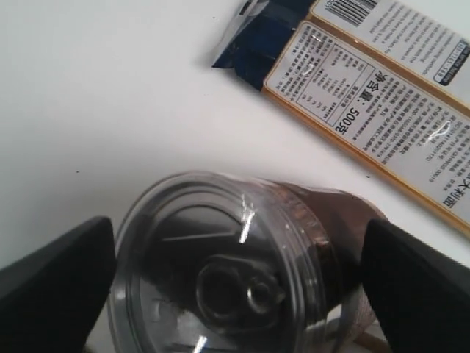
**If the flat packet at pixel (367, 96) were shoved to the left across the picture, would it head toward the middle or the edge?**
The middle.

**Which piece, right or left, would the flat packet at pixel (367, 96) land in if the picture were sliced top to bottom at a point between the silver pull-tab lid at pixel (221, 287) and the flat packet at pixel (367, 96)?**
Right.

**If the camera focused exactly on the flat packet at pixel (367, 96), would the silver pull-tab lid at pixel (221, 287) be blurred because it lies in front of the focus or behind the focus?**
In front of the focus.

**If you slide a card upward over the picture from the bottom, which of the silver pull-tab lid at pixel (221, 287) or the flat packet at pixel (367, 96) disappears sooner?**
The silver pull-tab lid.

**Is `depth(the flat packet at pixel (367, 96)) - depth(the silver pull-tab lid at pixel (221, 287))` negative or positive?**
Positive.

